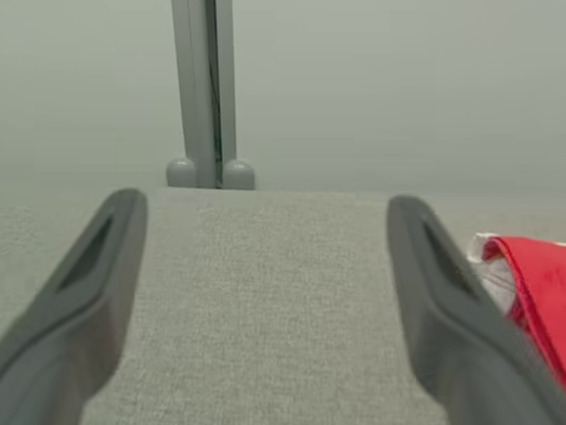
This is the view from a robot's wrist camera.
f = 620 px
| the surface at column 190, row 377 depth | 28 centimetres |
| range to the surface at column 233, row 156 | 74 centimetres |
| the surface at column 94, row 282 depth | 8 centimetres |
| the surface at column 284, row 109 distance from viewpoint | 70 centimetres |
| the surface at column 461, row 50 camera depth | 65 centimetres |
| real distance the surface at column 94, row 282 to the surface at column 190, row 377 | 21 centimetres |
